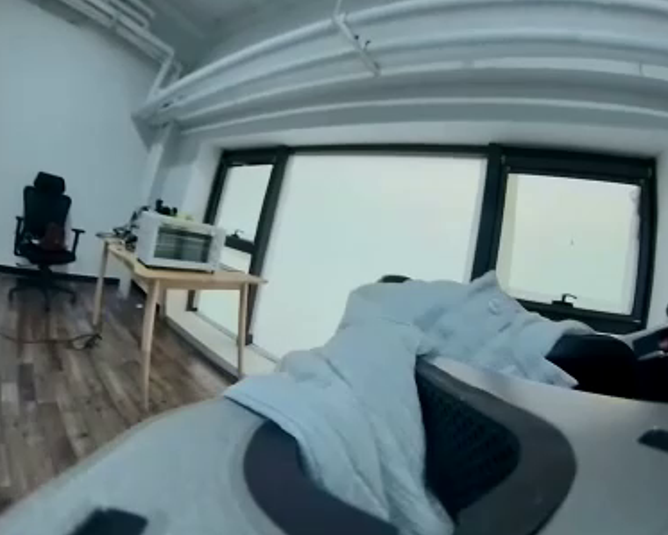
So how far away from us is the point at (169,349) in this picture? 2.0 m
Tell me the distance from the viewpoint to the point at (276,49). 1.2 m
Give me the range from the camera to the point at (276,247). 2.2 m
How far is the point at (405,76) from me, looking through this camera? 1.2 m
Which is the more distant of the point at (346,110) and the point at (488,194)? the point at (346,110)
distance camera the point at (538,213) 1.2 m
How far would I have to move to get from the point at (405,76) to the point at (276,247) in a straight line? 1.6 m
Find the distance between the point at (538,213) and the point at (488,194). 0.3 m
